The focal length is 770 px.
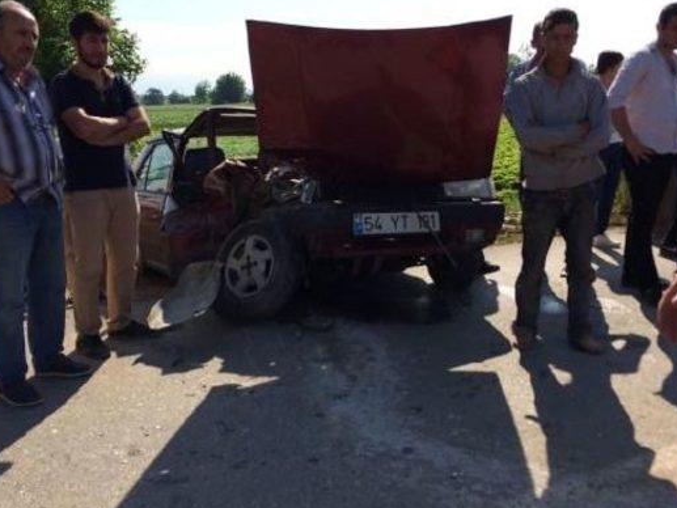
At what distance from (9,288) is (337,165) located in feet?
7.52

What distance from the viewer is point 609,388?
409 cm

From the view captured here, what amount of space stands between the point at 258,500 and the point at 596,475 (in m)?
1.37

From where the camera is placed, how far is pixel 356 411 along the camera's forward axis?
3.89 meters

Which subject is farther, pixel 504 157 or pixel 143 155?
pixel 504 157

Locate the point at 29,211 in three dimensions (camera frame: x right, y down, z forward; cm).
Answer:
(-162, -22, 403)

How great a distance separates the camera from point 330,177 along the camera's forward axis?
5405 mm

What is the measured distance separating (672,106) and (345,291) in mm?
2750

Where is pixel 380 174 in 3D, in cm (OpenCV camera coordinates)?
(29, -56, 539)

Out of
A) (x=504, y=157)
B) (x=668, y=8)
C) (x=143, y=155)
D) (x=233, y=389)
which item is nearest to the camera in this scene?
(x=233, y=389)

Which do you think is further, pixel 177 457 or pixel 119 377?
pixel 119 377

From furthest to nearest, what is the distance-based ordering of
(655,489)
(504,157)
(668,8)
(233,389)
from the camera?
(504,157), (668,8), (233,389), (655,489)

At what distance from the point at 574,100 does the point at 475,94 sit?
0.71 metres

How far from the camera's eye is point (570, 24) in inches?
167

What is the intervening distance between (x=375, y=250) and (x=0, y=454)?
103 inches

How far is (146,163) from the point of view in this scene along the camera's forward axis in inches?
280

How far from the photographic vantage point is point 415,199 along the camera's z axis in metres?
5.38

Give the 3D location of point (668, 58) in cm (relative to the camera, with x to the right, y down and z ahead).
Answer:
(228, -135, 531)

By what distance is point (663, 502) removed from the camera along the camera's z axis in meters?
2.92

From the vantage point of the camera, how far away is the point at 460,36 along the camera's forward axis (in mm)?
4707

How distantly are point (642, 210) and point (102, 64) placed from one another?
12.4ft

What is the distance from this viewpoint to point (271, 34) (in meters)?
4.73

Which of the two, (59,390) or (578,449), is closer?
(578,449)
